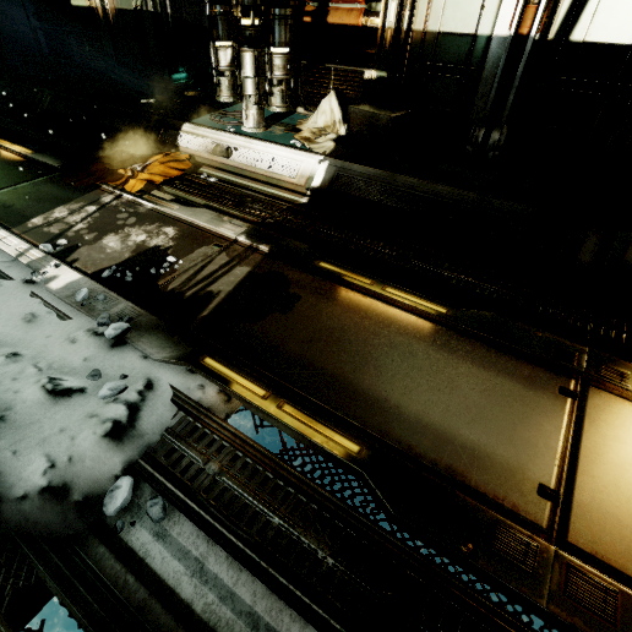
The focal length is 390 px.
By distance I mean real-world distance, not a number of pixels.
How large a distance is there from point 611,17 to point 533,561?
19.3 ft

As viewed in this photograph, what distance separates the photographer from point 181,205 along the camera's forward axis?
16.7 ft

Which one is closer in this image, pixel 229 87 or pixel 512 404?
pixel 512 404

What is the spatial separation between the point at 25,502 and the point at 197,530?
0.93m

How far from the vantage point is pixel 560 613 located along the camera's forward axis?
1.99 metres

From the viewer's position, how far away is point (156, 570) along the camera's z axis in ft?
6.58

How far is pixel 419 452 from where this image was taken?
2.63m

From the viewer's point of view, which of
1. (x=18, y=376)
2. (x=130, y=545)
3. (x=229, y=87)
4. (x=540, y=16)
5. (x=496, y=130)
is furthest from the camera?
(x=229, y=87)

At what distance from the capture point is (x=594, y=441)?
279cm

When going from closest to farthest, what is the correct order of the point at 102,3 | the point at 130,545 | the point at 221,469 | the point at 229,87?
1. the point at 130,545
2. the point at 221,469
3. the point at 229,87
4. the point at 102,3

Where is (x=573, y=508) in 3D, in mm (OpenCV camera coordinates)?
(1501, 1126, 2426)

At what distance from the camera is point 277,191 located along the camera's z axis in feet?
18.6

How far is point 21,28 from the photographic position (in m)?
10.1

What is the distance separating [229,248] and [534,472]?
11.4 ft

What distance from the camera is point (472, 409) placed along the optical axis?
292 cm

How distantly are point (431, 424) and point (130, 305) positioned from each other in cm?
274

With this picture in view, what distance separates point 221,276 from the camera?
400 cm

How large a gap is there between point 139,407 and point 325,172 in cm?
417

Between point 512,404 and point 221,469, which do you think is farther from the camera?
point 512,404

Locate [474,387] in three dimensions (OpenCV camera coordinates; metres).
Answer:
(1.19, 0.54, 3.08)

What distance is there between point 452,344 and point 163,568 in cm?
263

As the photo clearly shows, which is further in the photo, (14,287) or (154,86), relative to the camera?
(154,86)

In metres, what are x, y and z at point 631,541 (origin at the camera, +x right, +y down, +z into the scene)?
(1.73, 1.24, 2.31)
